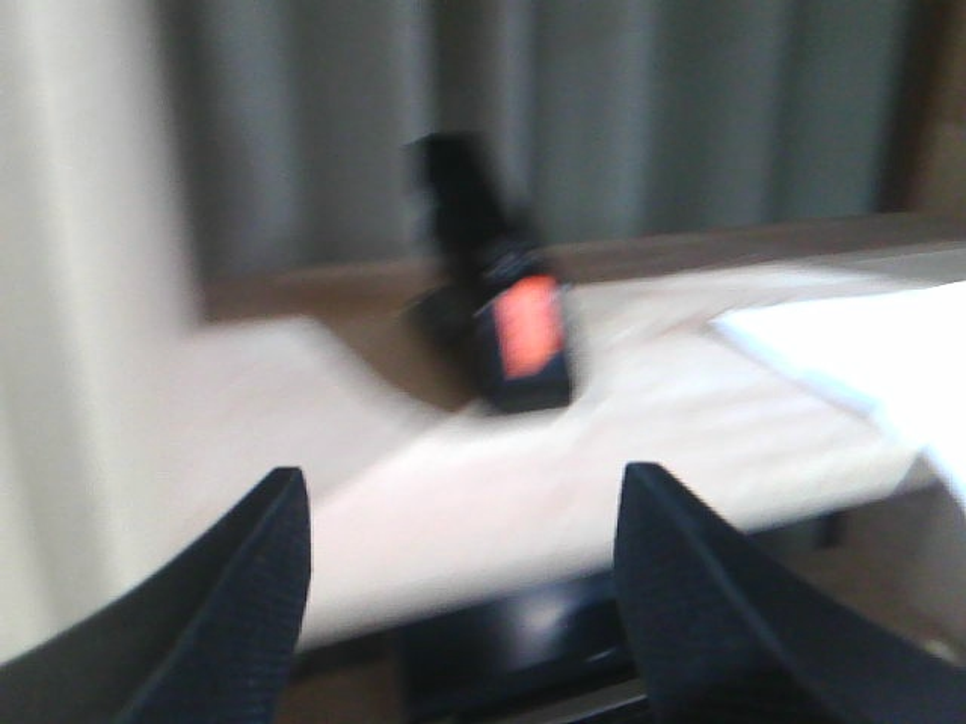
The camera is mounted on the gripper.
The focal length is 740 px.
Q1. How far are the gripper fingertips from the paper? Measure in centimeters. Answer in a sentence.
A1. The paper is 31.0 cm away.

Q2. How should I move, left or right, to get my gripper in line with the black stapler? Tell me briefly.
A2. Going by the photo, right.

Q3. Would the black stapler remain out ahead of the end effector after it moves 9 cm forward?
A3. yes

